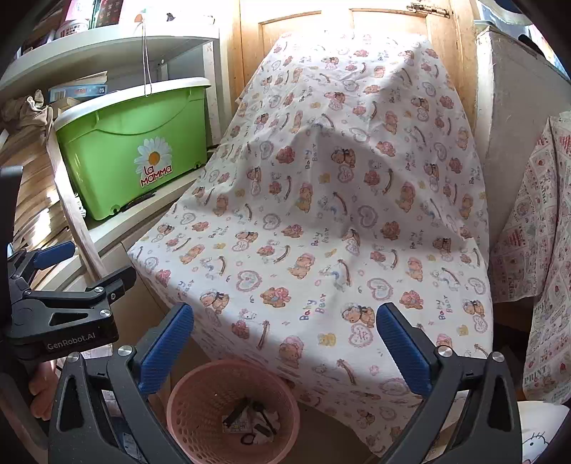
Query: Between the bear-print cloth at (321, 213) and the pink basket at (186, 399), what's the distance? Answer in a sentence.
Result: From the bear-print cloth at (321, 213) to the pink basket at (186, 399) it is 44.7 centimetres.
Query: Say the depth of the bear-print cloth at (321, 213). Answer in a sentence.
Result: The camera sees the bear-print cloth at (321, 213) at a depth of 33.8 centimetres.
Query: Farther one, the point at (425, 272) or the point at (240, 181)? Answer in a sentence.
Result: Seen from the camera, of the point at (425, 272) and the point at (240, 181) the further one is the point at (240, 181).
Query: distance camera the pink basket at (186, 399)
Answer in a sentence.
Result: The z-distance from the camera to the pink basket at (186, 399) is 32.7 centimetres.
